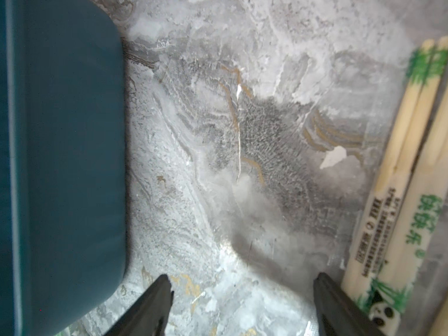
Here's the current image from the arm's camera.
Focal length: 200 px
sideways move needed to align with the dark teal storage box near (49, 98)?
Answer: 10.2 cm left.
In a straight line, how far is the panda near (383, 314) from the fingertips?
Answer: ~5.9 cm.
Would the gripper still be short of the dark teal storage box near (49, 98) after advancing 10 cm in the direction it points? Yes or no?
Answer: No.
